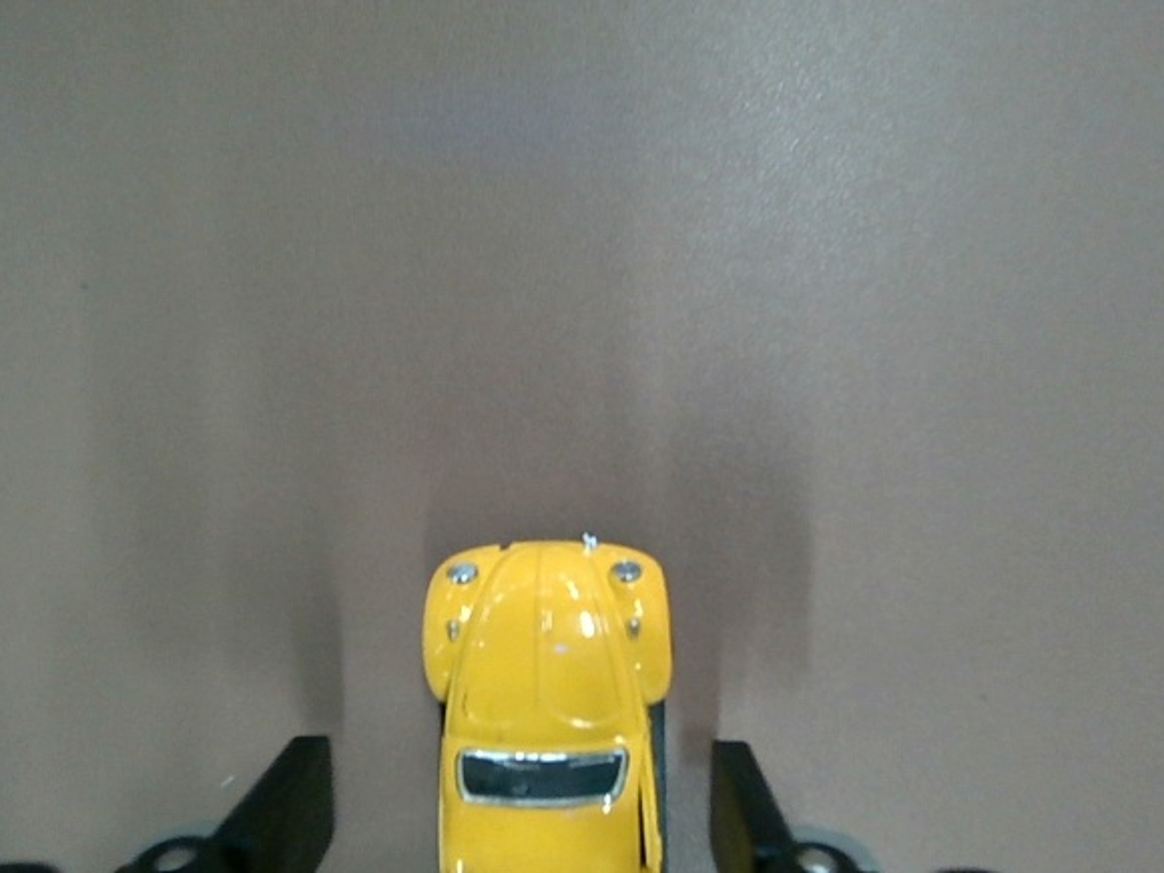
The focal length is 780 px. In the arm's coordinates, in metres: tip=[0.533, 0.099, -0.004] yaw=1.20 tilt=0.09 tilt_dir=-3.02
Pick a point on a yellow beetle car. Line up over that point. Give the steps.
Yellow beetle car: pixel (544, 741)
Spot straight below the gripper: (527, 767)
Offset right in the picture ≈ 0.007 m
Offset up in the picture ≈ 0.019 m
Picture right, in the arm's axes = (cos(yaw), sin(yaw)) = (cos(1.20), sin(1.20)) = (0.362, 0.932)
Picture up, in the arm's axes = (-sin(yaw), cos(yaw)) = (-0.932, 0.362)
Move = offset right * picture right + offset up * picture up = 0.007 * (0.362, 0.932) + 0.019 * (-0.932, 0.362) = (-0.015, 0.013) m
Goal = tip + move = (0.533, 0.099) + (-0.015, 0.013) = (0.518, 0.112) m
Distance to move = sqrt((-0.015)^2 + 0.013^2) = 0.01985 m
Lined up to begin with (within 0.02 m)? 0.01985 < 0.02, so yes
